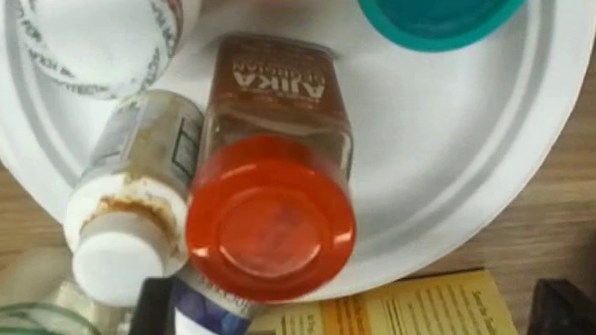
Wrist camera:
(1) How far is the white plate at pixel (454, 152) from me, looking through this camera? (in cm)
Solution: I'd estimate 27.3 cm.
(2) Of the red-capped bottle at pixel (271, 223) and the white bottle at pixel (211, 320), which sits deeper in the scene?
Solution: The white bottle is further away.
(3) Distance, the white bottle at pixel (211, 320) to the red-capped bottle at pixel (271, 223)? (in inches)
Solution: That's roughly 3.2 in.
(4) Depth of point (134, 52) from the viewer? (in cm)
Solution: Close to 16.6 cm.
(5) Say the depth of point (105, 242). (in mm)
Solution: It's 179 mm away.
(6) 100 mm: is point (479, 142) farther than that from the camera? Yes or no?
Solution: yes
